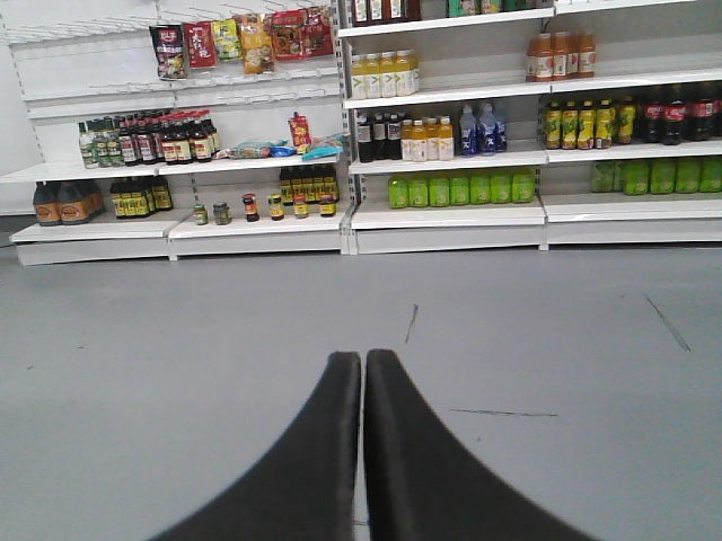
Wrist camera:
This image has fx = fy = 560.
[request] Find the depth of the spot at x=394, y=74. Write numbers in words.
[reply] Two hundred forty-four centimetres
[request] From this vantage point, how far off is the spot at x=456, y=365? Write numbers in words.
[reply] One hundred seventy-five centimetres
[request] The spot at x=583, y=177 and the spot at x=466, y=386: which one is nearer to the camera?
[reply] The spot at x=466, y=386
[request] So how much further back is the spot at x=422, y=269 than the spot at x=161, y=521, then? Write numbers in words.
[reply] One hundred twenty-two centimetres
[request] Distance of the spot at x=269, y=158 from the lens? Write numbers in words.
[reply] Two hundred sixty-seven centimetres
[request] How far would I have to move to get from the spot at x=466, y=386 to the spot at x=161, y=521 in a straight line? Write numbers in words.
[reply] Eighty-eight centimetres
[request] Give an estimate of the distance between the spot at x=583, y=177 and the spot at x=422, y=269. Write numbers in words.
[reply] Ninety-nine centimetres
